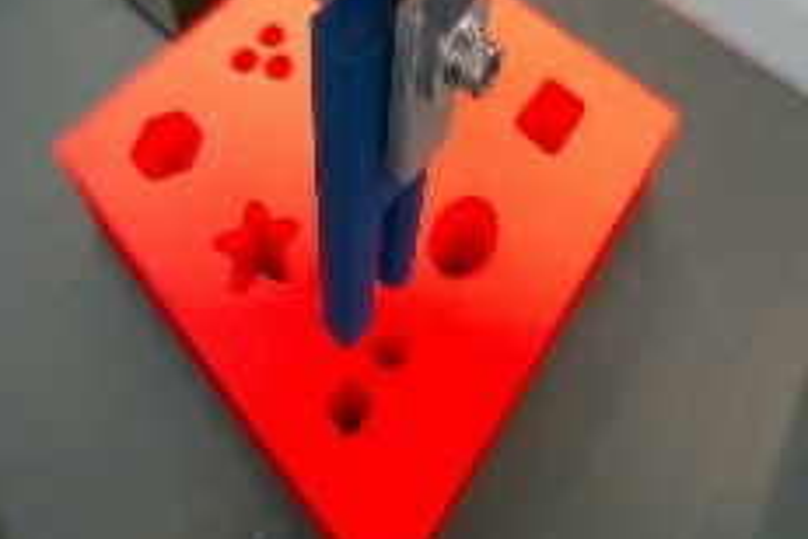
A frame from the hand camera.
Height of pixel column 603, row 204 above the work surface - 4.9 cm
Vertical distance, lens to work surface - 25.8 cm
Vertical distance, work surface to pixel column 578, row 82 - 4.9 cm
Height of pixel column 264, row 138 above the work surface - 5.0 cm
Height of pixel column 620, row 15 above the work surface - 0.0 cm
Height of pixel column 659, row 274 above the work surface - 0.0 cm
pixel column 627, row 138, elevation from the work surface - 4.9 cm
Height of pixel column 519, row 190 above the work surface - 5.0 cm
